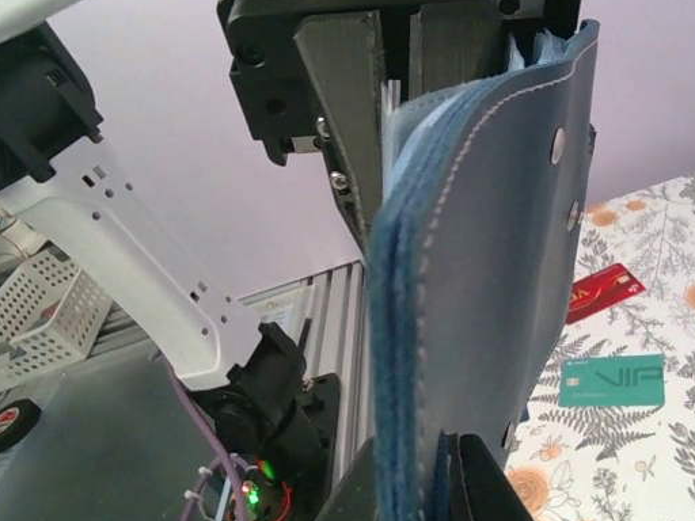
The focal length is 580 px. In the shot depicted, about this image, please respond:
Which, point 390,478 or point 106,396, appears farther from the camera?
point 106,396

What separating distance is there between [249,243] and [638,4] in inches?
21.69

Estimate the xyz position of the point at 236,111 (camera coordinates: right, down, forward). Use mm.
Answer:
(-126, -173, 698)

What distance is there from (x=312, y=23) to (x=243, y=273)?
2.300ft

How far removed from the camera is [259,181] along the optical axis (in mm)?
747

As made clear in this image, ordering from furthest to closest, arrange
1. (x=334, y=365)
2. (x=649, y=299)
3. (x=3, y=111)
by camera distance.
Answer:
(x=334, y=365) > (x=649, y=299) > (x=3, y=111)

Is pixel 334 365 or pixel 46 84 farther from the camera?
pixel 334 365

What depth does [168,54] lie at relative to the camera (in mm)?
666

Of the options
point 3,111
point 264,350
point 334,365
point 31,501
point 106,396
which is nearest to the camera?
point 3,111

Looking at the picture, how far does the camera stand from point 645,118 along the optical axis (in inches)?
25.76

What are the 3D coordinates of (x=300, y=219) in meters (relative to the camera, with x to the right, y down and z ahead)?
(-0.058, -0.054, 0.775)

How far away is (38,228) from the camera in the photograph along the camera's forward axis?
398 mm

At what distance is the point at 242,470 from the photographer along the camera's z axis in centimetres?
53.7

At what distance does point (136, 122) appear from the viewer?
0.715 m

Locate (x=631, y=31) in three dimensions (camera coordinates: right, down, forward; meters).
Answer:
(0.311, -0.251, 0.602)

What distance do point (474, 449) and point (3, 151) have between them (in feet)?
1.184

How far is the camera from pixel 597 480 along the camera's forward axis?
16.30 inches

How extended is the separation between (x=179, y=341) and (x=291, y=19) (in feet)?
1.085

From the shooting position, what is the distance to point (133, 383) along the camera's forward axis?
80.1cm

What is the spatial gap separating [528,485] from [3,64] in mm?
447

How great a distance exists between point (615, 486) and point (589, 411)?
70 millimetres

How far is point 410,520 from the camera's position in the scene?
65 millimetres

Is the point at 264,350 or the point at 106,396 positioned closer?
the point at 264,350
